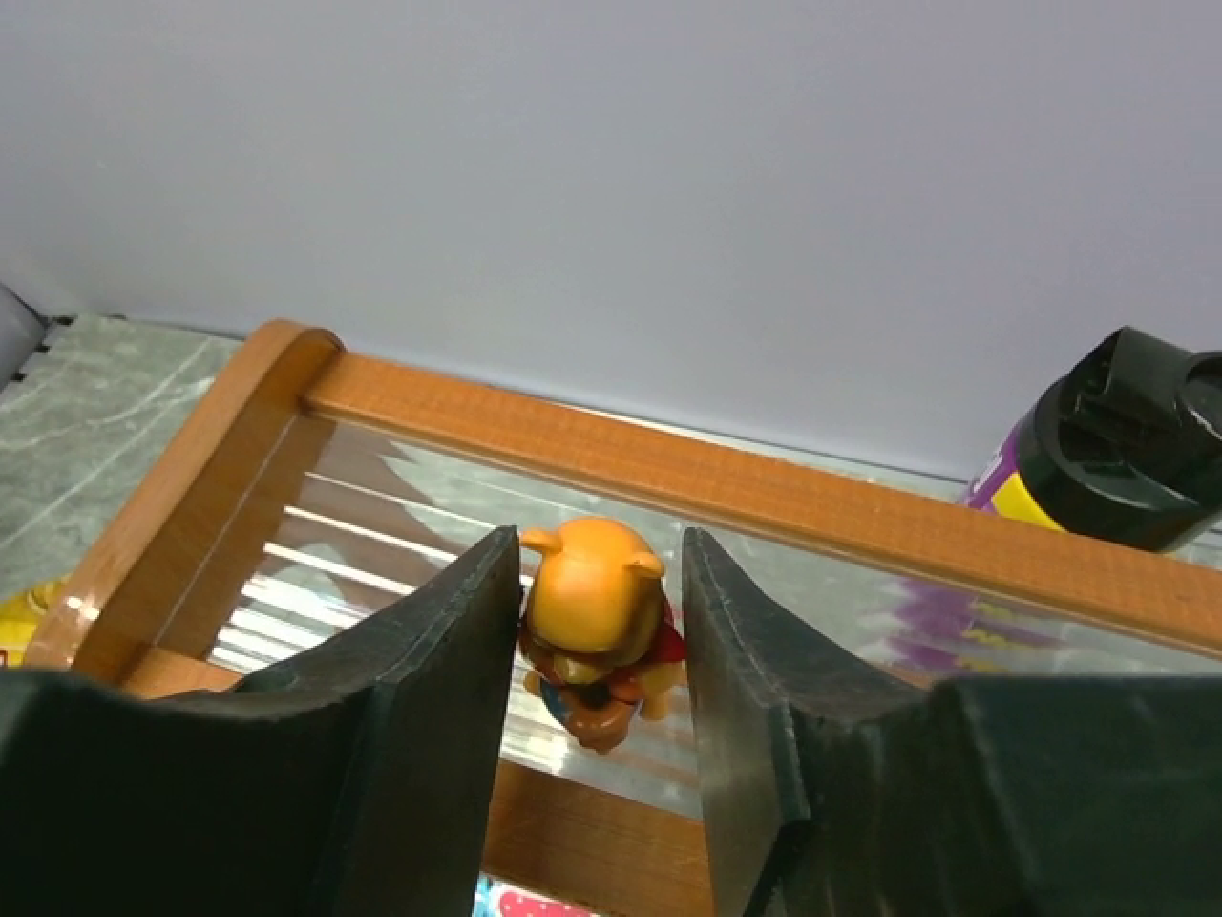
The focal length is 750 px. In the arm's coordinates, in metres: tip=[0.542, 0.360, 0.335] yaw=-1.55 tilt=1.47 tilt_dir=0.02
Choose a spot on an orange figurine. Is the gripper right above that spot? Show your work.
Orange figurine: pixel (600, 640)
Spot straight below the gripper: (599, 547)
Gap right in the picture ~ 0.001 m
Gap up in the picture ~ -0.025 m
Picture right, in the arm's axes = (cos(yaw), sin(yaw)) = (cos(-1.55), sin(-1.55)) = (0.021, -1.000)
Picture up, in the arm's axes = (-sin(yaw), cos(yaw)) = (1.000, 0.021)
Move = gap right * picture right + gap up * picture up = 0.001 * (0.021, -1.000) + (-0.025) * (1.000, 0.021) = (-0.025, -0.002) m
Target = tip + move = (0.542, 0.360) + (-0.025, -0.002) = (0.517, 0.358) m
Length of the move = sqrt((-0.025)**2 + (-0.002)**2) = 0.025 m
Lined up (within 0.02 m)? 0.025 >= 0.02, so no
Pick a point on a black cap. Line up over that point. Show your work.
Black cap: pixel (1121, 440)
Spot straight below the gripper: (599, 547)
Gap right in the picture ~ 0.155 m
Gap up in the picture ~ 0.063 m
Picture right, in the arm's axes = (cos(yaw), sin(yaw)) = (cos(-1.55), sin(-1.55)) = (0.021, -1.000)
Picture up, in the arm's axes = (-sin(yaw), cos(yaw)) = (1.000, 0.021)
Move = gap right * picture right + gap up * picture up = 0.155 * (0.021, -1.000) + 0.063 * (1.000, 0.021) = (0.066, -0.154) m
Target = tip + move = (0.542, 0.360) + (0.066, -0.154) = (0.608, 0.206) m
Length of the move = sqrt(0.066**2 + (-0.154)**2) = 0.168 m
Lined up already (within 0.02 m)? 0.168 >= 0.02, so no
